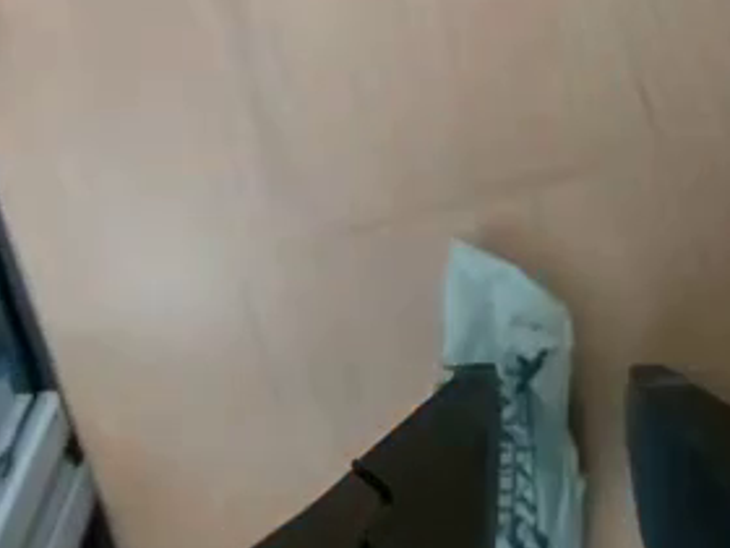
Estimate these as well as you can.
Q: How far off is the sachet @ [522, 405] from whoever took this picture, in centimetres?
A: 11.5 centimetres or so.
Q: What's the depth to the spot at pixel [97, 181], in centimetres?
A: I'd say 17.4 centimetres.
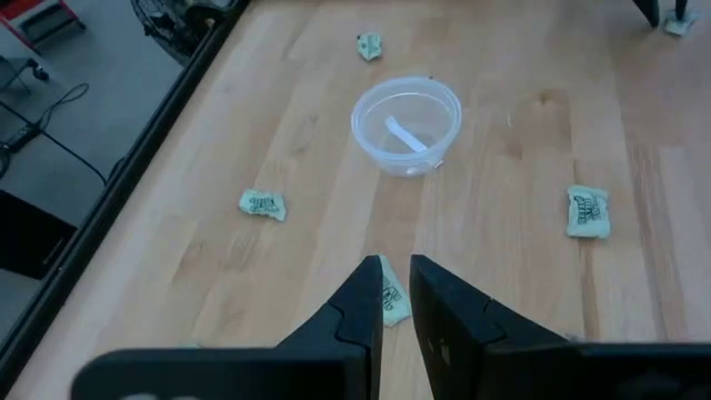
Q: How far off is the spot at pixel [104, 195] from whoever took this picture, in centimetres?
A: 41.9 centimetres or so.
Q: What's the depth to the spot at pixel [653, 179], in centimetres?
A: I'd say 32.4 centimetres.
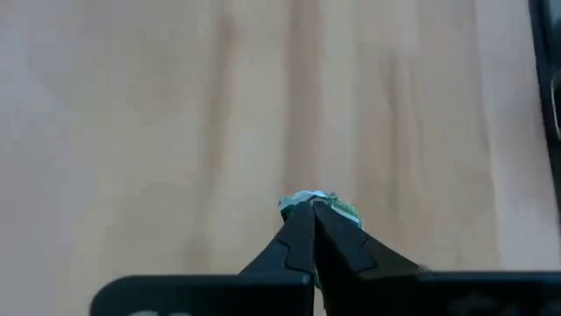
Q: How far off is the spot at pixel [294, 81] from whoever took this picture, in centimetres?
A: 17.4 centimetres or so.
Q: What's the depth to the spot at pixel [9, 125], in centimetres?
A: I'd say 14.9 centimetres.
